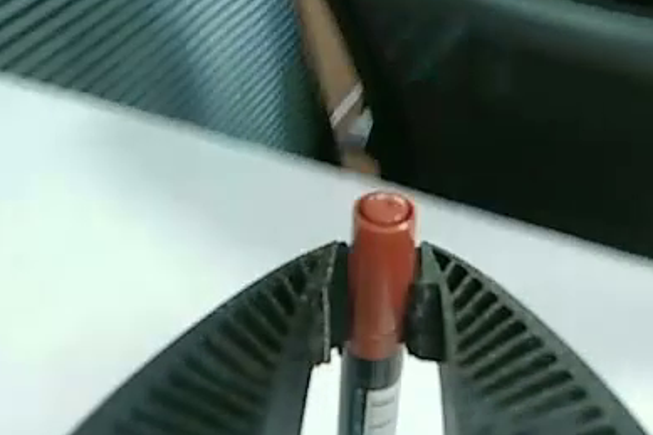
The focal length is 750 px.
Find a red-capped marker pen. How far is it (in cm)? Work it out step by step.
Location: (381, 264)
Edge pixels: (343, 369), (400, 373)
Size in pixels = √((400 − 343)² + (373 − 369)²) = 57 px
Physical size ≈ 1.0 cm
Depth = focal length × physical size ÷ size in pixels = 750 × 1.0 ÷ 57 = 13.2 cm
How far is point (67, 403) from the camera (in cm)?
40.0
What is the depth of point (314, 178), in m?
0.500
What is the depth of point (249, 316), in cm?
10.7
